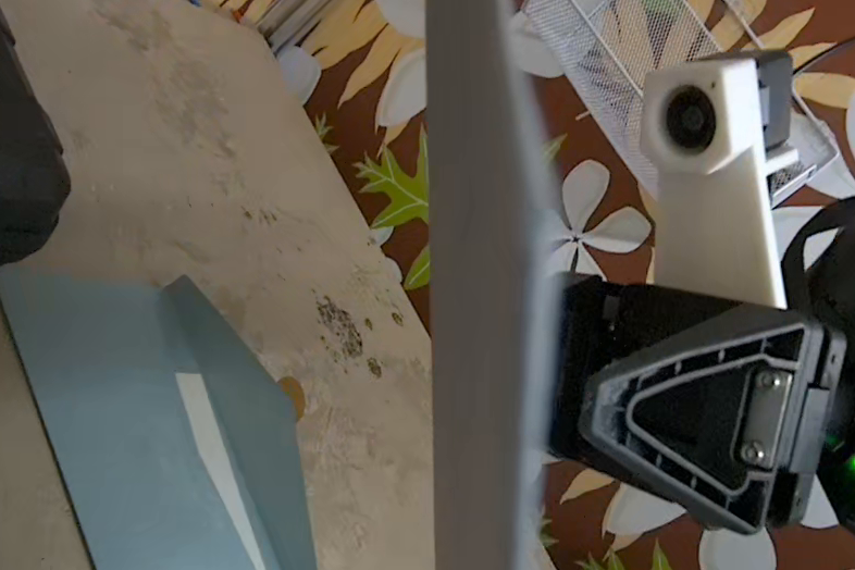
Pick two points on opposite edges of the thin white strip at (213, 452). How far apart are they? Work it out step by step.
True size ≈ 11.6 cm
Edges: (186, 372), (250, 563)
Size in pixels = √((250 − 186)² + (563 − 372)²) = 201 px
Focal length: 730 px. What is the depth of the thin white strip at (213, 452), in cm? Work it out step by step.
Depth = focal length × true size / size in pixels = 730 × 11.6 / 201 = 42.1 cm
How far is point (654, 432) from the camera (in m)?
0.239
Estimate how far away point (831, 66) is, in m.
0.673
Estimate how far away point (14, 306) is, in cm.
36.9
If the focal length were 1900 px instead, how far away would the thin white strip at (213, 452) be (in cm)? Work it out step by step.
Depth = focal length × true size / size in pixels = 1900 × 11.6 / 201 = 109.7 cm
